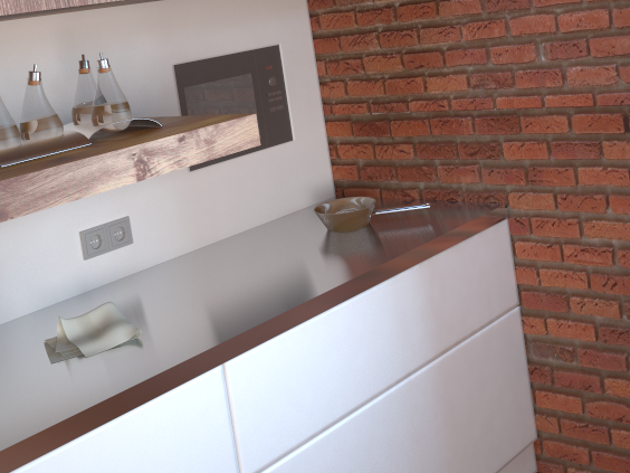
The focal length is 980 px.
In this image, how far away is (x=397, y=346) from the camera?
2.69m

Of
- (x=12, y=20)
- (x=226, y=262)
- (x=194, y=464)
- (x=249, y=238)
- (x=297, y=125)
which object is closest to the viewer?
(x=194, y=464)

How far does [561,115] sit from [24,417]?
5.42 feet

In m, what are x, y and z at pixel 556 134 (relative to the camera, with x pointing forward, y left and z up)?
(2.86, -0.71, 0.29)

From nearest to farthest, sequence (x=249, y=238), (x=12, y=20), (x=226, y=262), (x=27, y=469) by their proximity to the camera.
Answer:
(x=27, y=469), (x=12, y=20), (x=226, y=262), (x=249, y=238)

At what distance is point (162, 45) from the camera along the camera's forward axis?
2.94m

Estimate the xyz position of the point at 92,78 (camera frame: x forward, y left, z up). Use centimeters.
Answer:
(240, 54, 38)

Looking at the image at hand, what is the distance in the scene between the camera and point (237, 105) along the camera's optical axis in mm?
3178

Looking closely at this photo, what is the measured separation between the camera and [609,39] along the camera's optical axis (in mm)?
2642

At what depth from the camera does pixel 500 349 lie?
10.0 feet

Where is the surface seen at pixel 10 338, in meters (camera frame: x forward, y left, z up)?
(2.53, 0.74, -0.24)

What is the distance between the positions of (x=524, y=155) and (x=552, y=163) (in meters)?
0.09

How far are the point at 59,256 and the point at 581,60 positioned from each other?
5.07 ft

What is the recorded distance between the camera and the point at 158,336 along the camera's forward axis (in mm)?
2361

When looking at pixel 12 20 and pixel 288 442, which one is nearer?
pixel 288 442

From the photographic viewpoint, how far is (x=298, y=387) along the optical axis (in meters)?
2.43

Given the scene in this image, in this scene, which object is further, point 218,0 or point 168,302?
point 218,0

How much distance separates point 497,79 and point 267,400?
3.95 ft

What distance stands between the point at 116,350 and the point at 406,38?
140 centimetres

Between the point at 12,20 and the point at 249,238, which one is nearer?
the point at 12,20

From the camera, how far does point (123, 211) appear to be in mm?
2895

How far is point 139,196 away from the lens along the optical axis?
293 centimetres

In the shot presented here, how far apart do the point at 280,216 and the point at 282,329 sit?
1013 millimetres
